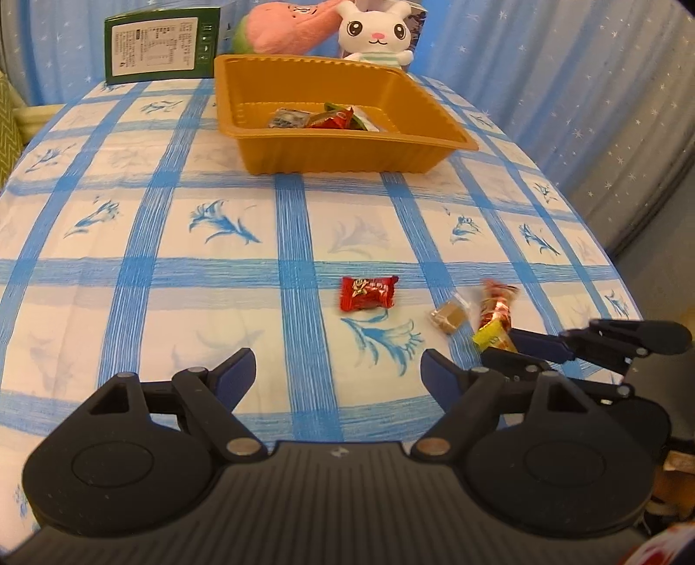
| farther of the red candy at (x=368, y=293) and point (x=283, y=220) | Point (x=283, y=220). |
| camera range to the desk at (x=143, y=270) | 20.3 cm. |
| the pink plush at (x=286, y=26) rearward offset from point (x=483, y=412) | 36.1 cm. |
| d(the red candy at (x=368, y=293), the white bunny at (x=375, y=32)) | 44.9 cm. |
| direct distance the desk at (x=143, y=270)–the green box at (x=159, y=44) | 41.7 cm. |
